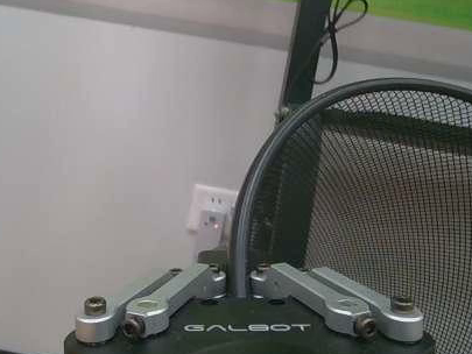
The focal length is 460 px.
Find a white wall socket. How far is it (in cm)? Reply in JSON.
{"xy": [209, 198], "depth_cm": 80.1}
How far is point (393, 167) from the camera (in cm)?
79.6
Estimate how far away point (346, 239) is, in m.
0.808
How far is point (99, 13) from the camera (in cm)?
80.4
